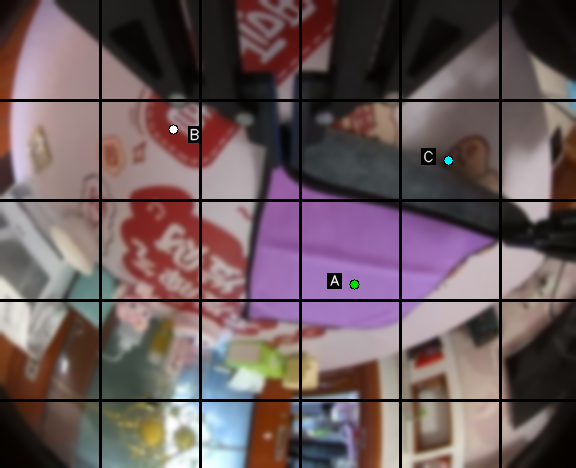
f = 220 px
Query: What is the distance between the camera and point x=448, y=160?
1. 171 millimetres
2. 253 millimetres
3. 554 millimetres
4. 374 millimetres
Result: 1. 171 millimetres
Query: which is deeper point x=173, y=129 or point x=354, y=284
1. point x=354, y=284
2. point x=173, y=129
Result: 1. point x=354, y=284
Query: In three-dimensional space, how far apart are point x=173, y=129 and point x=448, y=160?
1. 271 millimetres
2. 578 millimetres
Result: 1. 271 millimetres
